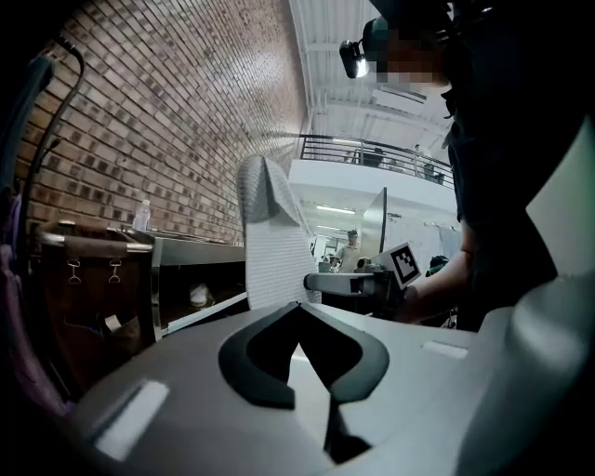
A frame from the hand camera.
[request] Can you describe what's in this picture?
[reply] A fisheye view from a gripper shows a white slipper-like object held upright by a second gripper, with a person at the right, a brick wall at the left and a railed upper level behind.
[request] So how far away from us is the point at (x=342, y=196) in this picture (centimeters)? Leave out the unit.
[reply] 315
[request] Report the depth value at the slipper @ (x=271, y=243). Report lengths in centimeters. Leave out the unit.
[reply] 18
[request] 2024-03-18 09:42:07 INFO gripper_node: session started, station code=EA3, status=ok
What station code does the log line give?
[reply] EA3
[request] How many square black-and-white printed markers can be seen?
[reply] Just one.
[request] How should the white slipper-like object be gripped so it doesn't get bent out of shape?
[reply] Hold it gently by its edge with light, even pressure.
